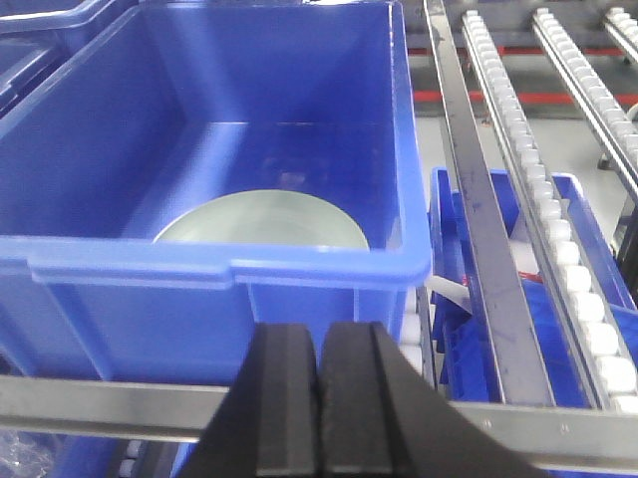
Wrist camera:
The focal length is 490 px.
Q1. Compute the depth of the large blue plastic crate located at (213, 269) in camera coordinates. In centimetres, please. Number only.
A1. 28.9

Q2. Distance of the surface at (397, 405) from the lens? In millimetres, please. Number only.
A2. 81

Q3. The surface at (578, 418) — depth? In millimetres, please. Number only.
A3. 365

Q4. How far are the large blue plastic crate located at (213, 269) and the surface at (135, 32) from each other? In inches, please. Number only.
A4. 17.2

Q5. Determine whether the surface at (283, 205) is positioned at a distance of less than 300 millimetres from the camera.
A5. Nope.

